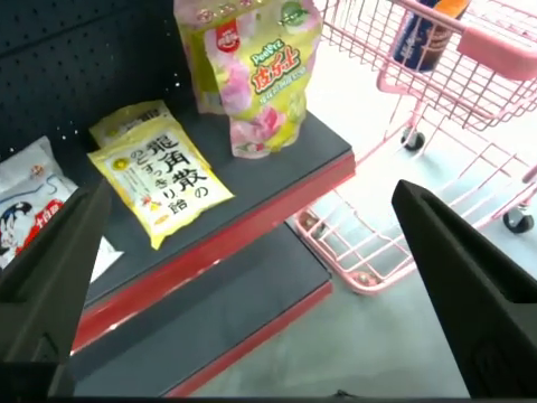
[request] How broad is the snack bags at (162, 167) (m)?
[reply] 0.131
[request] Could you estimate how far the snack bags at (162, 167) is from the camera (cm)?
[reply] 53.3
